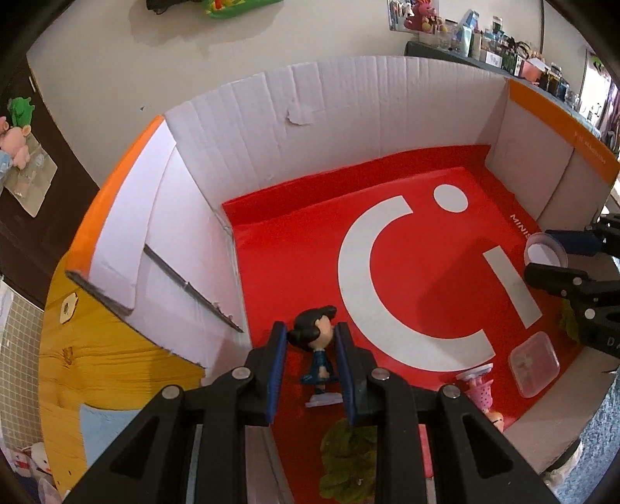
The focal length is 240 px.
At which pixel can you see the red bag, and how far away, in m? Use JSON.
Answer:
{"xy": [302, 240], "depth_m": 0.165}

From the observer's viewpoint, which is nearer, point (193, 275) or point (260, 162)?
point (193, 275)

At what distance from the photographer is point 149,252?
6.9cm

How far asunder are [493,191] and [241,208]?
0.734ft

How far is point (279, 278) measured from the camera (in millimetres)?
154

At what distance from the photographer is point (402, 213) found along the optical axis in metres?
0.17

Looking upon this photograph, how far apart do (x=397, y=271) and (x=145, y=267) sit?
0.14 m

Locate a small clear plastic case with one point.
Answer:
(535, 365)

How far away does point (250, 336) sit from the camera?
5.37 inches

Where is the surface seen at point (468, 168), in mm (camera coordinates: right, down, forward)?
(155, -98, 180)

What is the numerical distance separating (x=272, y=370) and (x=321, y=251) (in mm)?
93

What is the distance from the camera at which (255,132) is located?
0.410ft

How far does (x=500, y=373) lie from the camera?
0.317 ft

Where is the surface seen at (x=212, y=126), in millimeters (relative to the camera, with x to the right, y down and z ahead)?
(-57, -83, 112)

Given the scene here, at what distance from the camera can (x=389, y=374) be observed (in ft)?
0.25

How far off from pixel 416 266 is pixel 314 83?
0.430 ft

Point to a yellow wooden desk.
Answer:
[116,372]

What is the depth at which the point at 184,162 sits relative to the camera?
0.12 metres

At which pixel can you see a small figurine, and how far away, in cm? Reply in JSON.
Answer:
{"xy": [316, 349], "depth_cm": 11.4}

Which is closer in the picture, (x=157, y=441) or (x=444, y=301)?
(x=157, y=441)

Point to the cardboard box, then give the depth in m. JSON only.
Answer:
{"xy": [349, 101], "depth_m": 0.123}

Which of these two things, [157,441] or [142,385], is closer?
[157,441]
